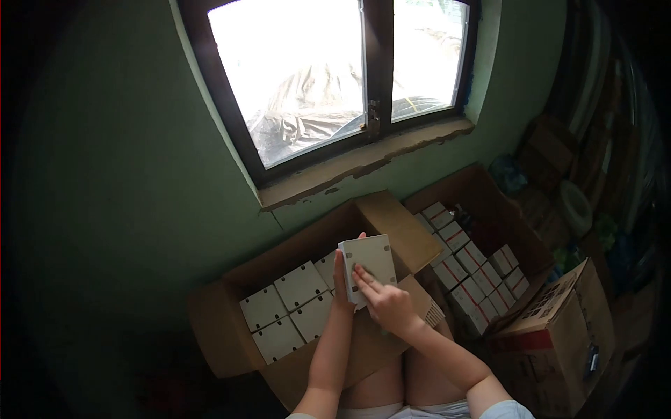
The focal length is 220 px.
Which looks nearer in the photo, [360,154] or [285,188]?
[285,188]

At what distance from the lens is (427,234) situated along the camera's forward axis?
1.939 feet

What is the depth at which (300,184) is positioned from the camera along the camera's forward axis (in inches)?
21.66

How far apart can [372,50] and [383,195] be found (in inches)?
16.73

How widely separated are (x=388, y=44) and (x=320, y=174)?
15.61 inches

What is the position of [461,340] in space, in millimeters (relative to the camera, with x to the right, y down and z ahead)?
(466, 498, 637)

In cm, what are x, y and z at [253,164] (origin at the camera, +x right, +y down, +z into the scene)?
(-22.7, -12.6, 51.3)

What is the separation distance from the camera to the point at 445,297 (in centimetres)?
71.5

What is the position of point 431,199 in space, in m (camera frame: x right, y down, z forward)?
(0.409, -0.063, 0.928)

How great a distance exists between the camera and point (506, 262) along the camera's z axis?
74.5 cm

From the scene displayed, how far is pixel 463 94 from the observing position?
63.2 cm

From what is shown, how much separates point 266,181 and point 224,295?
34.7 cm

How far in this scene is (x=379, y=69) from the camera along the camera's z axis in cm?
45.4

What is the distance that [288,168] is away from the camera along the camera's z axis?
0.595 m

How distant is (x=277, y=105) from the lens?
1.808 metres

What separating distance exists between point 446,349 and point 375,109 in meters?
0.597

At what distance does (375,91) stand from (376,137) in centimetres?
15.4

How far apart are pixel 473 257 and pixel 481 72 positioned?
0.741 meters

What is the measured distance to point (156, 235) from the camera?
378mm
